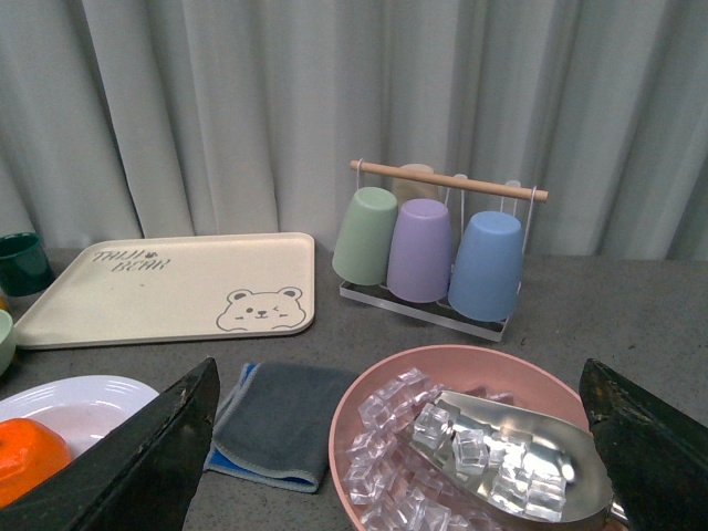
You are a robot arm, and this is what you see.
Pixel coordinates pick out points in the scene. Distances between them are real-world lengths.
The segment joining the point at <429, 197> and the point at <378, 23> has a length of 24.8 cm.
Along the camera's viewing axis, the point at <191, 242> is 76.3 cm out.
The point at <191, 242> lies at a distance from the point at <225, 478> of about 47.0 cm.
Measured from the camera, the point at <530, 30> is 58.9 cm away.
From the camera's viewpoint, the closer of the point at <320, 68> and the point at <225, 478> is the point at <225, 478>.
distance from the point at <320, 68> to the point at <556, 341> is roughly 48.1 cm
The distance between the camera and the point at <556, 341> comes out to 54.8 cm.
